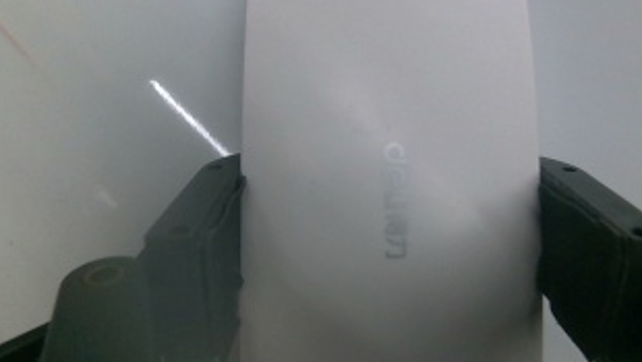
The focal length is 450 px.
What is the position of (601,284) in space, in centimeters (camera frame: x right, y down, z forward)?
(4.4, 1.6, 6.9)

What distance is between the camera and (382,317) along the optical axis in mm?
83

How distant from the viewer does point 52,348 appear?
0.05 metres

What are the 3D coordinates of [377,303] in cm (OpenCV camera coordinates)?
(1.1, 2.2, 8.3)

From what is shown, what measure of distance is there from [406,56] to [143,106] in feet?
0.24

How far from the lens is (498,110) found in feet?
0.28

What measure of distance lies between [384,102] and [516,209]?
3.2 centimetres

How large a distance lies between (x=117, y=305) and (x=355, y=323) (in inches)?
1.65

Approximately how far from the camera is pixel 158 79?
0.12m

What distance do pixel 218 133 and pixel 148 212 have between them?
28 millimetres

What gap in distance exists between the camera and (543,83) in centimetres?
12.7

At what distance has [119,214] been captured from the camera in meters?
0.12

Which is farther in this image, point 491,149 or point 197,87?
point 197,87

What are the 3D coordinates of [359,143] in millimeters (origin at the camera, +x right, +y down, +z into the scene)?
(7, -7, 84)

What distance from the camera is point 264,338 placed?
0.09 m

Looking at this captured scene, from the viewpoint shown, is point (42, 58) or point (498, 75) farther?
point (42, 58)

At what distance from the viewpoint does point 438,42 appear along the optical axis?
0.09 metres

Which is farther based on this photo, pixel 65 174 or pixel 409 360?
pixel 65 174

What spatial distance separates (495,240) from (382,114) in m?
0.03

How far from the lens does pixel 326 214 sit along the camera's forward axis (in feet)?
0.28

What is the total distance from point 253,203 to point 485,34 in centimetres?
5.6
